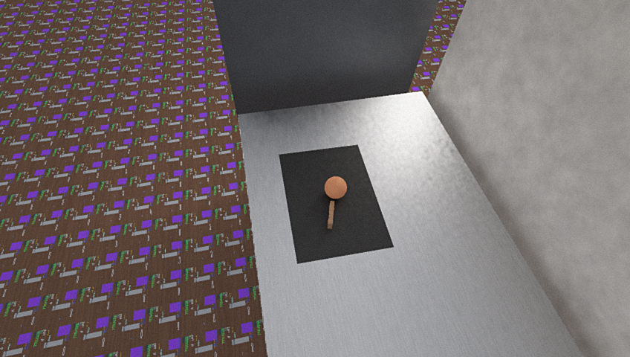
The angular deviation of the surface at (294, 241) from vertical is 89°.
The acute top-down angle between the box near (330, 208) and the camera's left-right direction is 84°.
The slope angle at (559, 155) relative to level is 90°.
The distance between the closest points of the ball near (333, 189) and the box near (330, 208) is 1.3 centimeters.
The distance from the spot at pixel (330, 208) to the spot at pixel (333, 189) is 5.7 centimeters.
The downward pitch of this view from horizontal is 55°.
